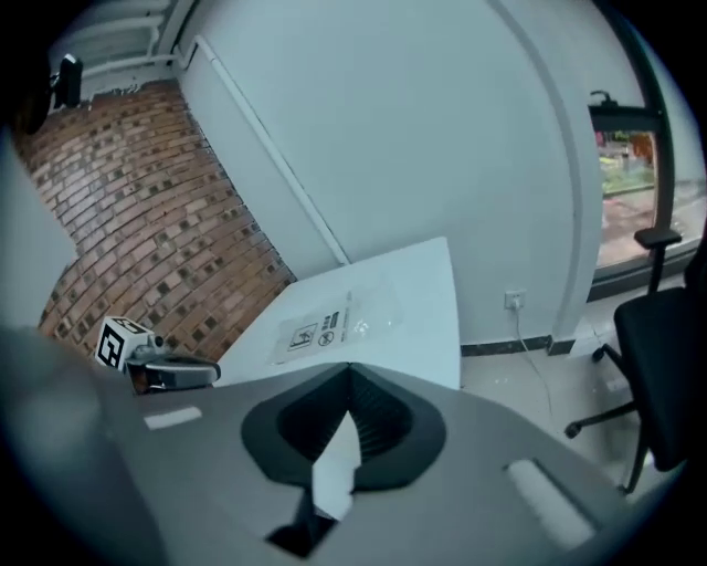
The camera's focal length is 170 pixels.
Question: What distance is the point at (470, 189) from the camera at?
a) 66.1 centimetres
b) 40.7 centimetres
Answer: b)

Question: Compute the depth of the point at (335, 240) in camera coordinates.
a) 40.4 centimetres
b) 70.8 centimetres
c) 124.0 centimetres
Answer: b)

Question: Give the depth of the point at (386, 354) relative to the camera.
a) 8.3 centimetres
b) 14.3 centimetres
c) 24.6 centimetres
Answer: c)

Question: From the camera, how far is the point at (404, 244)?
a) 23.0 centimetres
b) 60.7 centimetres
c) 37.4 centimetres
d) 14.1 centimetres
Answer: b)

